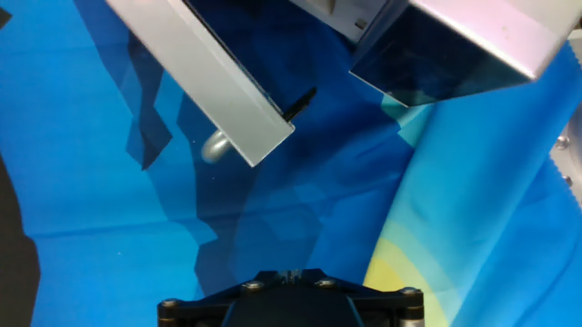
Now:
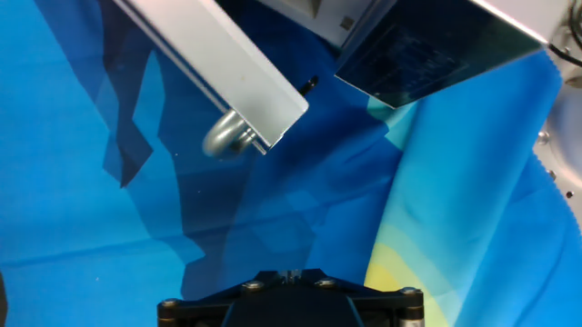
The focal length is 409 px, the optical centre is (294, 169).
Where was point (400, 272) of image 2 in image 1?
[402, 267]
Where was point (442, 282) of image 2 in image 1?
[444, 280]
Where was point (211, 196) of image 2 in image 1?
[224, 183]
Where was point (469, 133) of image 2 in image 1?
[483, 135]
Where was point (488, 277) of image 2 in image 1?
[492, 279]
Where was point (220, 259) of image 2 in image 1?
[230, 243]
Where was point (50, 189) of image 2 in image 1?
[77, 168]
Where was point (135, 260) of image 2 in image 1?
[152, 238]
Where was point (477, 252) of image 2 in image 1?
[482, 253]
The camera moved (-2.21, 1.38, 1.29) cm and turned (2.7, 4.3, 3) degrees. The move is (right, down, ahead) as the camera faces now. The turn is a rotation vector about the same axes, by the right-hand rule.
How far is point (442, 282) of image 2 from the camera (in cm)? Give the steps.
Match in image 1: (444, 280)
Lens distortion: small
With the camera's turn undone = (444, 280) rotated by (-2.7, -4.3, -3) degrees = (418, 291)
Disparity in x = 418 − 442 = -24 px
Pixels from centre = 418 − 294 = 124 px
Depth = (focal length × move right − pixels from centre × move ahead) / disparity = (409 × (-2.21) − 124 × 1.29) / (-24) = (-903.89 − 159.96) / (-24) = -1063.85 / (-24) = 44.3 cm
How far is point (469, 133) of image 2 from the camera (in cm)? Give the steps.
Match in image 1: (483, 135)
Lens distortion: small
With the camera's turn undone = (483, 135) rotated by (-2.7, -4.3, -3) degrees = (445, 146)
Disparity in x = 445 − 469 = -24 px
Pixels from centre = 445 − 294 = 151 px
Depth = (focal length × move right − pixels from centre × move ahead) / disparity = (409 × (-2.21) − 151 × 1.29) / (-24) = (-903.89 − 194.79) / (-24) = -1098.68 / (-24) = 45.8 cm
